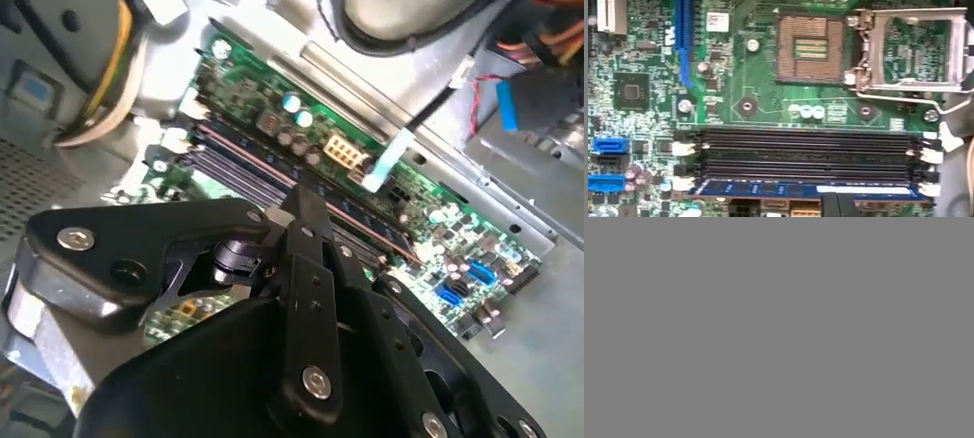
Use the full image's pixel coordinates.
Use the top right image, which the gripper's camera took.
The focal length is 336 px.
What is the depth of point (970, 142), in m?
0.221
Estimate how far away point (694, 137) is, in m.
0.199
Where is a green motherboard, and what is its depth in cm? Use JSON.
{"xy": [745, 86], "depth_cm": 21.0}
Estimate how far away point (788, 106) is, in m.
0.213
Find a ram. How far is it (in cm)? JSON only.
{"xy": [808, 190], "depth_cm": 19.7}
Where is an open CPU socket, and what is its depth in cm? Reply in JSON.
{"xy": [811, 48], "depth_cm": 20.8}
